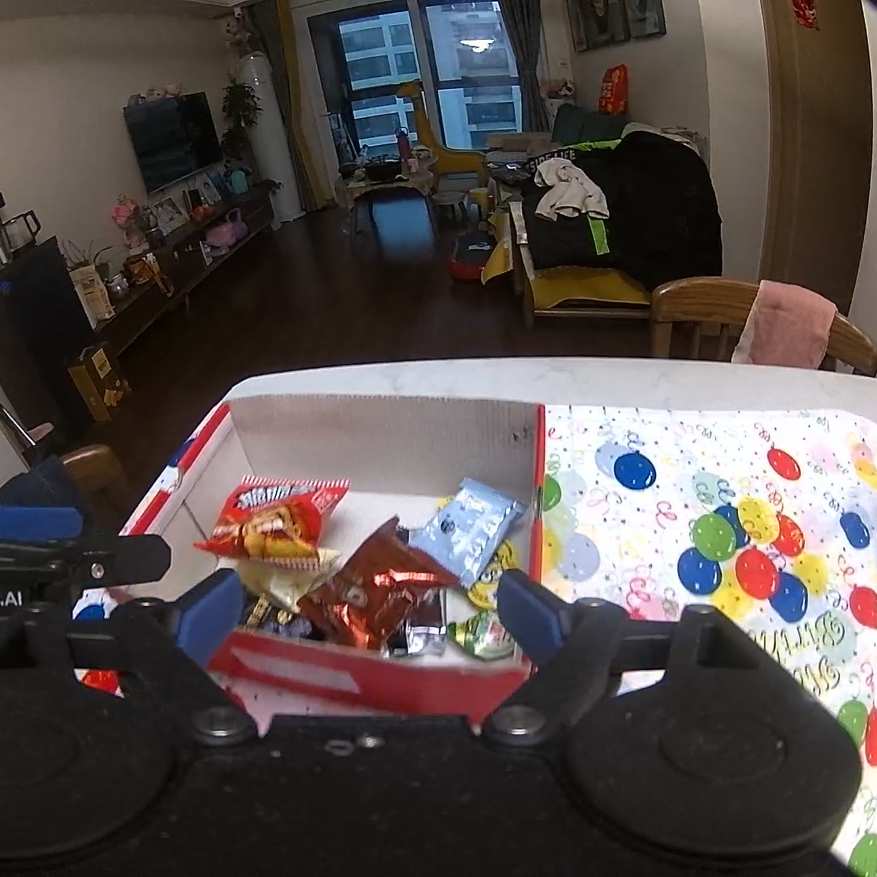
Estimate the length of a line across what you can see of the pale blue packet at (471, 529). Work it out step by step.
Actual size ≈ 5.5 cm
Edge pixels: (443, 506), (496, 550)
Apparent size = √((496 - 443)² + (550 - 506)²) = 69 px
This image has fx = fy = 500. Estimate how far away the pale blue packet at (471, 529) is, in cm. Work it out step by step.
Depth = focal length · actual size / apparent size = 500 · 5.5 / 69 = 39.9 cm
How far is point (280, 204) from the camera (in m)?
4.229
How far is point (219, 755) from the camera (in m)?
0.050
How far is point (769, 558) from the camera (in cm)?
32.3
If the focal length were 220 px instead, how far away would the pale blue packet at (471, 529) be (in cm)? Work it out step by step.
Depth = focal length · actual size / apparent size = 220 · 5.5 / 69 = 17.5 cm
